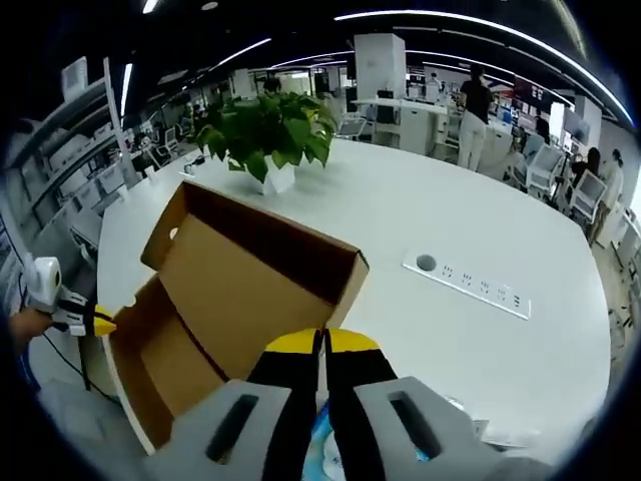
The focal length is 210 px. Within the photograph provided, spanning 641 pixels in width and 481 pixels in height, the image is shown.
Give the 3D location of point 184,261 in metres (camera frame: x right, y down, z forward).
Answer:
(-0.192, 0.034, 0.250)

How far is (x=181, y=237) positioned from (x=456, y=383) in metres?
0.453

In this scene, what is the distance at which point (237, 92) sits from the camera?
481.9cm

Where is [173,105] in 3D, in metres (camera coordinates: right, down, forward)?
(-4.227, -3.748, 4.034)

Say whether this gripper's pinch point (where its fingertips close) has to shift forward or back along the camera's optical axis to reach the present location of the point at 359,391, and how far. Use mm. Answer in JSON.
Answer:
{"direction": "back", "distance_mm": 73}

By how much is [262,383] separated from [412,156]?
87.1cm

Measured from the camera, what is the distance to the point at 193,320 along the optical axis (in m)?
0.200

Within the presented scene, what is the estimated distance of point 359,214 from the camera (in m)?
0.484

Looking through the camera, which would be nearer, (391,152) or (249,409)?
(249,409)

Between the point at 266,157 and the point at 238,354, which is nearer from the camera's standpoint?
the point at 238,354

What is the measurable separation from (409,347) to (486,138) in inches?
107.35

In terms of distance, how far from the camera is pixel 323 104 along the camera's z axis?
0.467m

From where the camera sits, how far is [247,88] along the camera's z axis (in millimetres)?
4880

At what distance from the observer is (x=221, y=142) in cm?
43.9

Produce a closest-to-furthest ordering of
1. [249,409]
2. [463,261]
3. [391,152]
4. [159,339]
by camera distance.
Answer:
[249,409] → [159,339] → [463,261] → [391,152]

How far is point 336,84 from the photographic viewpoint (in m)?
4.764

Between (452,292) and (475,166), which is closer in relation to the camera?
(452,292)

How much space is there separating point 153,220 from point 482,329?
94.4 cm

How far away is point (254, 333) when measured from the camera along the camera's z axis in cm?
17.0

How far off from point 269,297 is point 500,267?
17.33 inches

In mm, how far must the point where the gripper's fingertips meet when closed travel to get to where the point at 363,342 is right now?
36

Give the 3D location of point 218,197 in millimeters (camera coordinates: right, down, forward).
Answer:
(-114, -43, 213)

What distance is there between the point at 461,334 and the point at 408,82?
6131 mm

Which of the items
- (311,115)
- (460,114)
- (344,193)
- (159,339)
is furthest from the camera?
(460,114)

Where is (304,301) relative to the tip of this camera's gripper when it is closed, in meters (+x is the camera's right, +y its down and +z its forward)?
(-0.025, -0.003, 0.040)

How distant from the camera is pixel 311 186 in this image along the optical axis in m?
0.605

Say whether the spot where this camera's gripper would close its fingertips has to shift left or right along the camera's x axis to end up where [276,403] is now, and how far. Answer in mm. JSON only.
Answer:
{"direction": "left", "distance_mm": 25}
